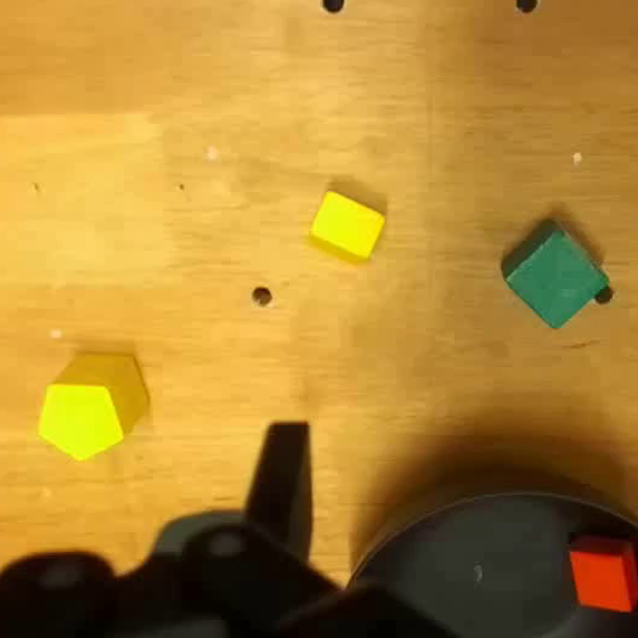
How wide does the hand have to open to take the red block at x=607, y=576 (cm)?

3.1

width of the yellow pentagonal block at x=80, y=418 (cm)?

5.6

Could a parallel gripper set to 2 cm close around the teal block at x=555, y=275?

No.

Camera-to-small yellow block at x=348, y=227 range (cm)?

38.6

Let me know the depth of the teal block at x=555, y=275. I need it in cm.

38.5

